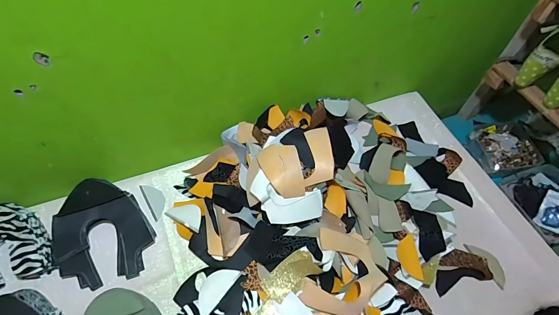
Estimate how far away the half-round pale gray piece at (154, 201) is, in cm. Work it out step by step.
Opposite edges: (140, 185), (157, 221)
Actual size ≈ 9.4 cm
Size in pixels = √((157 − 140)² + (221 − 185)²) = 40 px
Focal length ≈ 320 px
Distance from the camera = focal length × actual size / size in pixels = 320 × 9.4 / 40 = 75.2 cm
